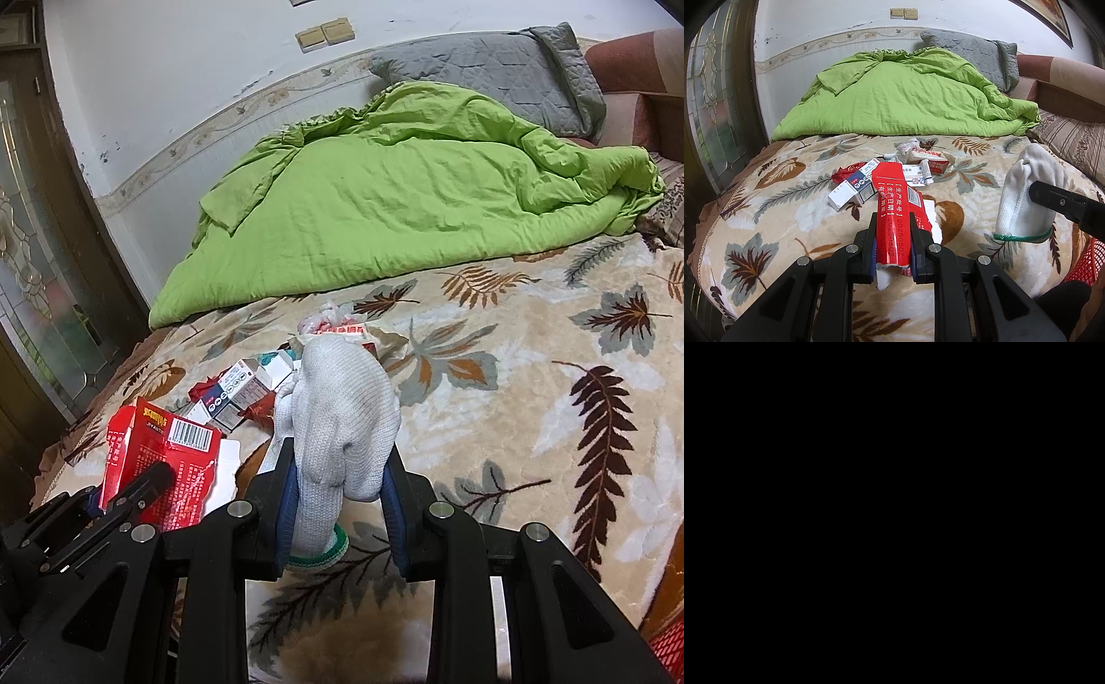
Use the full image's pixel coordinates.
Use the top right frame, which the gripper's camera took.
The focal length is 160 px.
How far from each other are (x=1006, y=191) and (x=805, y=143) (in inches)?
24.78

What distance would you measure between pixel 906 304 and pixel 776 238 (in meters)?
0.218

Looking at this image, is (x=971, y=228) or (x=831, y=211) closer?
(x=971, y=228)

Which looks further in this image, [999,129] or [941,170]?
[999,129]

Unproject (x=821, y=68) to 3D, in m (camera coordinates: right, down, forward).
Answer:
(-0.453, -0.668, 0.774)

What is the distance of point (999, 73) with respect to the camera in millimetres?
713

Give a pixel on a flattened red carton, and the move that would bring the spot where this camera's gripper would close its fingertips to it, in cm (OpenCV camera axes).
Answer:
(892, 205), offset (0.0, -1.7, -3.7)

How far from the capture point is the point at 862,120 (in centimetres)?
56.8

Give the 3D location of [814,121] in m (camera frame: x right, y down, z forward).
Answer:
(-0.308, -0.209, 0.553)

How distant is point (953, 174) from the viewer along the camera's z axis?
355 mm

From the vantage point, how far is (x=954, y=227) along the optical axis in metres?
0.221

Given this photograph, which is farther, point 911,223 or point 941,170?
point 941,170

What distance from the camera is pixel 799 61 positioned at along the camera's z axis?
72.0cm

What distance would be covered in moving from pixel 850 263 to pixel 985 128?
67.6 centimetres

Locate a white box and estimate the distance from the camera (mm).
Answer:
(917, 175), 314 mm

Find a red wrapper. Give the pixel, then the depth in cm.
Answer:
(848,171), 28.7 cm

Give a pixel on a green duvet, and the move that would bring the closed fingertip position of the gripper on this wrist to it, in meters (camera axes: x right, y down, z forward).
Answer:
(900, 99), offset (0.025, -0.337, 0.473)

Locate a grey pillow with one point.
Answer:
(970, 52)

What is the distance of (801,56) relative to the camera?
2.307 feet

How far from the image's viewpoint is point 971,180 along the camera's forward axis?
330 millimetres

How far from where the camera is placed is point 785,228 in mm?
217

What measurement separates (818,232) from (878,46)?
100.7cm
